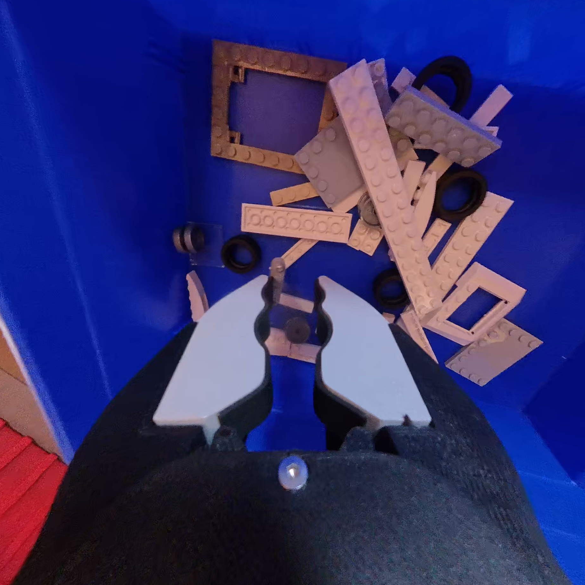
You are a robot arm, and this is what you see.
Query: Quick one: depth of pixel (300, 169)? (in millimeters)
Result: Approximately 144 millimeters.
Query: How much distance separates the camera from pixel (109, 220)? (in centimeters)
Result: Approximately 11.7 centimeters.
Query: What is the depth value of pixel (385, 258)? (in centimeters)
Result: Approximately 16.0 centimeters.
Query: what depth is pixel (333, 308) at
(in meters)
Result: Approximately 0.102 meters.
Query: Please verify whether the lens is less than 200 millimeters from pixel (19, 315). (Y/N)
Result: Y.
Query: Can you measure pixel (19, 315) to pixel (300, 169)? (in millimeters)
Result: Approximately 138 millimeters.
